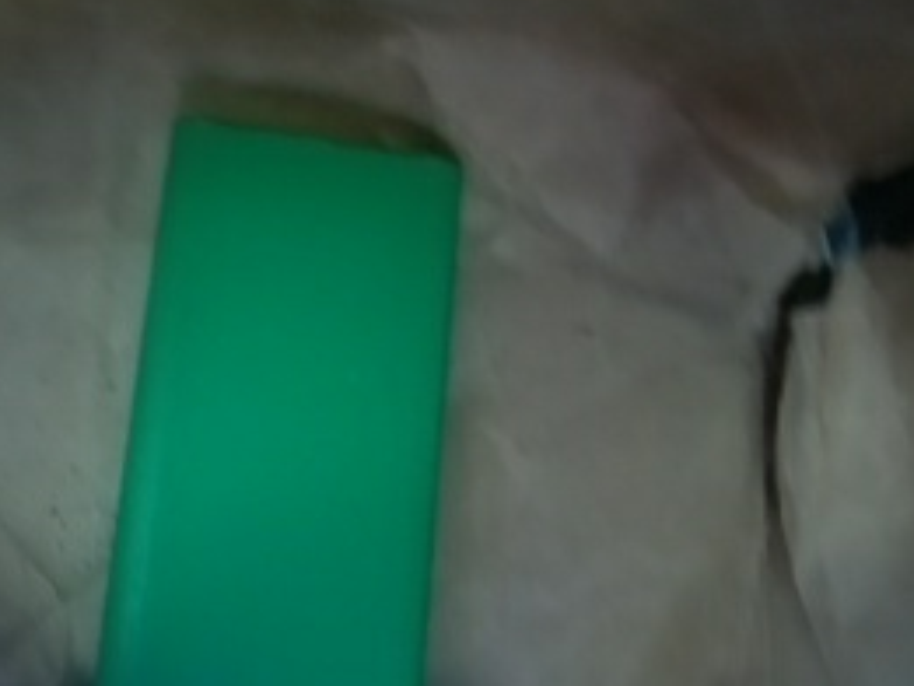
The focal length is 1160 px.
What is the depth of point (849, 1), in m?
0.092
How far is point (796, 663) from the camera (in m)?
0.131
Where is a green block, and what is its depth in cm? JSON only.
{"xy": [278, 509], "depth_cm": 11.1}
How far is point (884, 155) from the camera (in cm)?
10.8
